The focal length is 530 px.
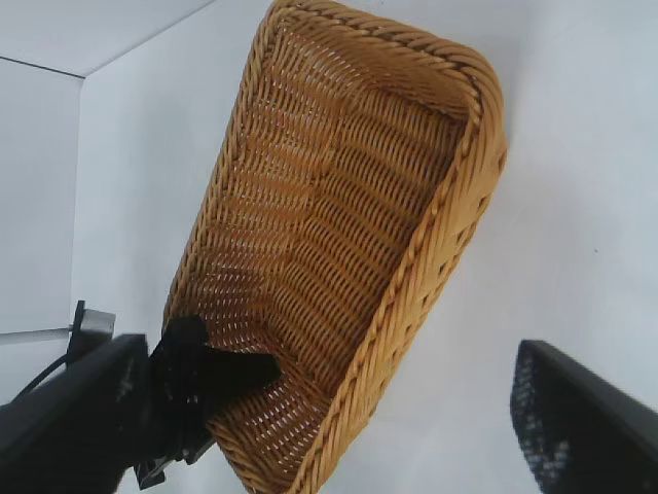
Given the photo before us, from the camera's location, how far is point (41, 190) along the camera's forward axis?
0.702m

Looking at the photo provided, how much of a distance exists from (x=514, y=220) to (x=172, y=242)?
356 mm

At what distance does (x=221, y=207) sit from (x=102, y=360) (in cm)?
27.4

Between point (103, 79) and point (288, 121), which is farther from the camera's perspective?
point (103, 79)

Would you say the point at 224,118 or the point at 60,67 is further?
the point at 60,67

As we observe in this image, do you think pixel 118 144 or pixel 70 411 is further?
pixel 118 144

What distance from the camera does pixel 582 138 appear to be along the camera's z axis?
28.1 centimetres

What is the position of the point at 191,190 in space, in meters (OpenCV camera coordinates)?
(-0.139, -0.044, 0.520)

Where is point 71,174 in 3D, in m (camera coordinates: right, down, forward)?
(-0.354, -0.083, 0.722)

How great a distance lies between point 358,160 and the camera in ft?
1.228

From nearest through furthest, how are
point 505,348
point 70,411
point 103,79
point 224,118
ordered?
point 70,411
point 505,348
point 224,118
point 103,79

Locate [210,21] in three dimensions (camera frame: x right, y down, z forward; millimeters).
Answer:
(-120, -211, 523)

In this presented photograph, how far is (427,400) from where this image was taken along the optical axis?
0.328 metres

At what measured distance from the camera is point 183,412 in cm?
33.2

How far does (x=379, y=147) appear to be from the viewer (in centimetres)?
36.2

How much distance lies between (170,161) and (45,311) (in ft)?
1.066

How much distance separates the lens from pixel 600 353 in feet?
0.874

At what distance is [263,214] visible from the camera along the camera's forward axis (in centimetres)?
38.8

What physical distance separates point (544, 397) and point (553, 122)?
22.1 cm

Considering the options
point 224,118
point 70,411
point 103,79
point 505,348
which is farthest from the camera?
point 103,79

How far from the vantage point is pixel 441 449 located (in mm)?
319

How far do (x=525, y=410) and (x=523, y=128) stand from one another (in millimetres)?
221

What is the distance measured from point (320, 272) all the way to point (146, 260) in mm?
258
